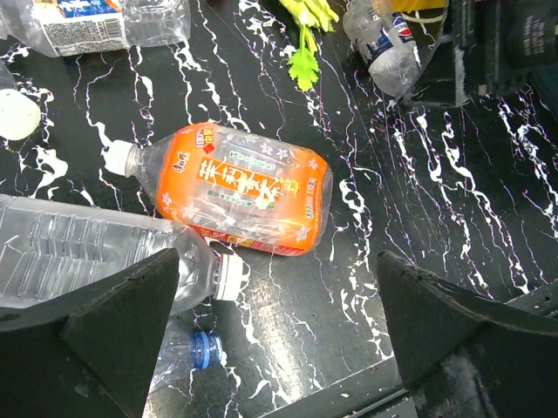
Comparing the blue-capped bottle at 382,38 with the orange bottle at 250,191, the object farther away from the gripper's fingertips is the blue-capped bottle.
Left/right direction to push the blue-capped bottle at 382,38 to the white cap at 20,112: left.
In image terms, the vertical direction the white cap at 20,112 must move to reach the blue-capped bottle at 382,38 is up.
